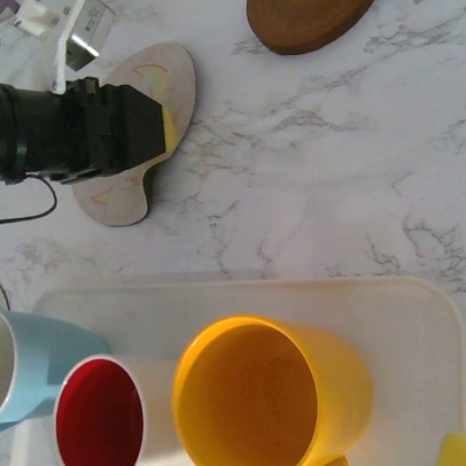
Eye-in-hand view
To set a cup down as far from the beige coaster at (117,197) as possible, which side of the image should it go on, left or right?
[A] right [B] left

A

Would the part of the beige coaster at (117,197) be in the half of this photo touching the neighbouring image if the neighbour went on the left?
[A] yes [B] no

A

